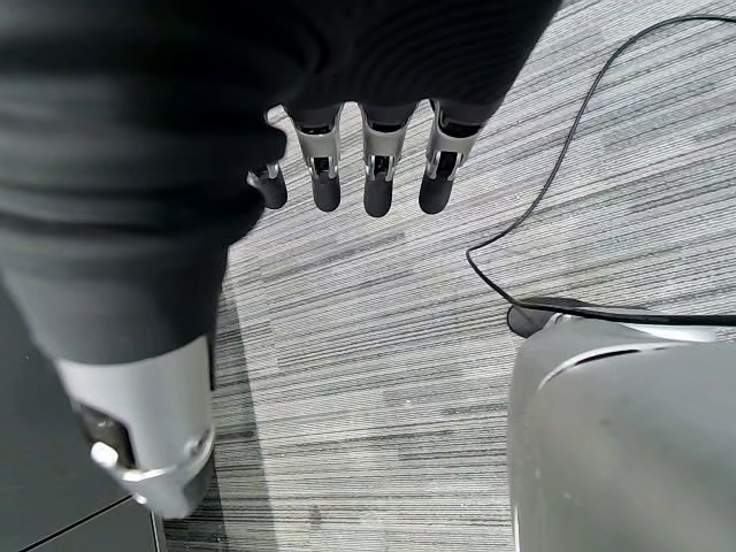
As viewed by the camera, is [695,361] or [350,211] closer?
[695,361]

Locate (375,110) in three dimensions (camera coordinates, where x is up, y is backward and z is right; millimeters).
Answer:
(60, -120, 8)

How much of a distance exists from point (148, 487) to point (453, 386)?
0.60m

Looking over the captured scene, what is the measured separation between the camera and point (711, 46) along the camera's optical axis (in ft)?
1.58

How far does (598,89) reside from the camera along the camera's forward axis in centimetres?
54.1

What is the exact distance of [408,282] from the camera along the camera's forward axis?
657mm

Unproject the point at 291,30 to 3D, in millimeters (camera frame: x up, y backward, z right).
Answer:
(40, -56, -9)

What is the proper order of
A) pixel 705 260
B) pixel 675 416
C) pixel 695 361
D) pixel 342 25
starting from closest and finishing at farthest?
1. pixel 342 25
2. pixel 675 416
3. pixel 695 361
4. pixel 705 260

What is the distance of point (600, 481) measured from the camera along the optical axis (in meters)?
0.12

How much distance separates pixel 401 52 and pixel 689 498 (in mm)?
135

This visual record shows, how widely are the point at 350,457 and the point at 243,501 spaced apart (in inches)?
11.69

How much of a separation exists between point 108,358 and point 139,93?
0.132 ft

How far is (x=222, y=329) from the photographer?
0.85 metres

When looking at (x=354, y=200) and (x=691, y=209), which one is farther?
(x=354, y=200)

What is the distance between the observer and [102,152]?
0.153 ft

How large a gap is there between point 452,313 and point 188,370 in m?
0.59

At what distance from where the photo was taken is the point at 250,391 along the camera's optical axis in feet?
2.64

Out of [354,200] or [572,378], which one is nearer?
[572,378]

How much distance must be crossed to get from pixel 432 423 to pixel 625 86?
1.949 feet

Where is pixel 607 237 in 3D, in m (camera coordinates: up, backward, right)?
(0.082, -0.531, 0.374)

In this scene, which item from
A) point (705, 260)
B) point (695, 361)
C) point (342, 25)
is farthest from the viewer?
point (705, 260)

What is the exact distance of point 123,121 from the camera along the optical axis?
0.151 feet

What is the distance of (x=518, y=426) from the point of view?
22.7 centimetres
